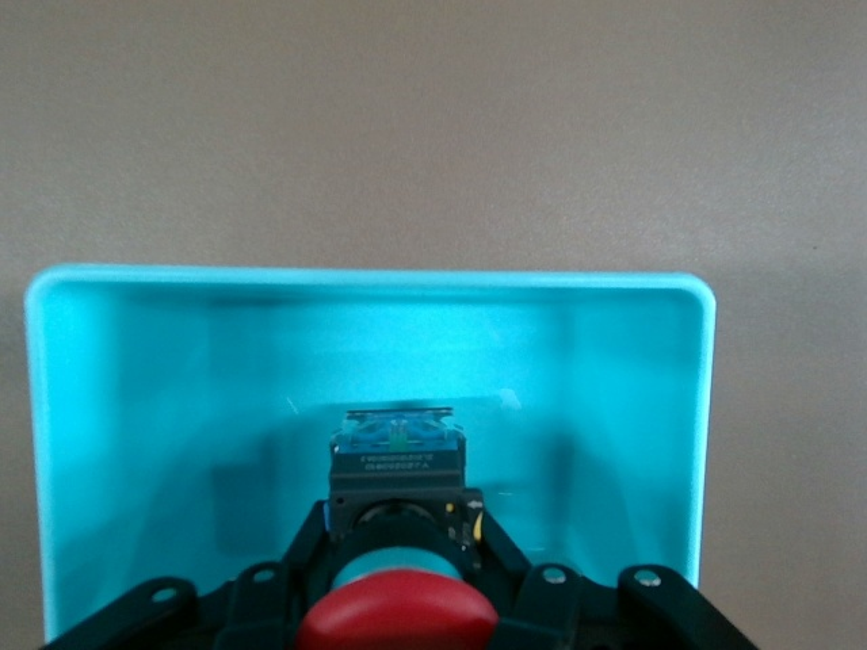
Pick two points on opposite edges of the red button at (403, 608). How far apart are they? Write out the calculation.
True size ~ 3.1 cm
Endpoints: (312, 608), (492, 608)
Size in the image = 492 - 312 = 180 px
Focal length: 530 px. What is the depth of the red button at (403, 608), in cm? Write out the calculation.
Depth = focal length * true size / size in the image = 530 * 3.1 / 180 = 9.1 cm
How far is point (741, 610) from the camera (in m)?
0.197
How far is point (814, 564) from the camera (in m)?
0.197
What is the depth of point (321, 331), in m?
0.178
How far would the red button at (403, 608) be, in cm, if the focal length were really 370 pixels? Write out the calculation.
Depth = focal length * true size / size in the image = 370 * 3.1 / 180 = 6.4 cm
